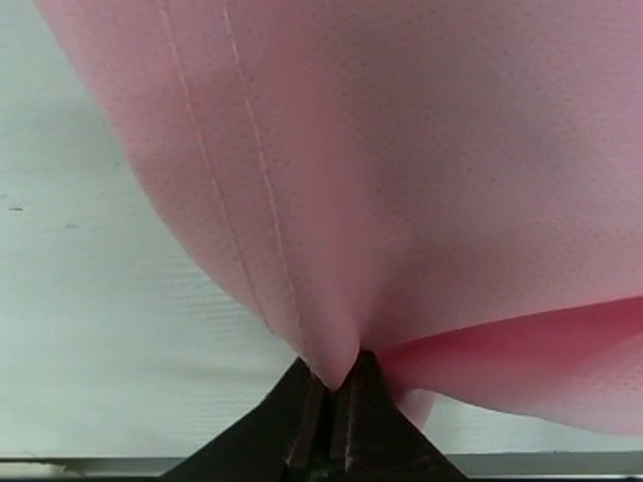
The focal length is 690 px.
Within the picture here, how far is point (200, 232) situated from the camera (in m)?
0.122

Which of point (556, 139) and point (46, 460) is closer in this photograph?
point (556, 139)

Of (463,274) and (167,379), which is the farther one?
(167,379)

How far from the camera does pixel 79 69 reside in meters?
0.099

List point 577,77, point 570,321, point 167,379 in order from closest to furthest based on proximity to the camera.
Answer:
point 577,77
point 570,321
point 167,379

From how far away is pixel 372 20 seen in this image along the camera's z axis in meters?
0.090

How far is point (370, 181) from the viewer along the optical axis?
0.112 metres

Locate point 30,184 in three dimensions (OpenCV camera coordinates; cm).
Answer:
(-4.9, -0.9, 12.0)

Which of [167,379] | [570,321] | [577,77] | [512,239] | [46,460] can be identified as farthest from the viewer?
[46,460]

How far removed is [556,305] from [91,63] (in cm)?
9.2

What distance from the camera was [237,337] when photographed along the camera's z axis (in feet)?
0.516

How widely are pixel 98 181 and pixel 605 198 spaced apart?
0.082m

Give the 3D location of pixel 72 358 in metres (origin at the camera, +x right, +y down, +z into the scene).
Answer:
(-0.062, 0.030, 0.175)

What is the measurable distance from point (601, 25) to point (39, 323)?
13.3 cm

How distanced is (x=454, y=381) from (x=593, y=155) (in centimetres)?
6.9

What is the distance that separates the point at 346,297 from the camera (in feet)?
0.430

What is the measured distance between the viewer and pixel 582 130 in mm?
98

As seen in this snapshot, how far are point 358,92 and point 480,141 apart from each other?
0.065 feet

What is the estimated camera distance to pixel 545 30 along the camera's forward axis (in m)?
0.088

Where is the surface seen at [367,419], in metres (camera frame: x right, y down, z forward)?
(0.007, 0.026, 0.099)

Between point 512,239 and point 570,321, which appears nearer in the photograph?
point 512,239

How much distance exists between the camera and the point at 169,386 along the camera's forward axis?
0.183 meters

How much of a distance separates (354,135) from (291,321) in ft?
0.144
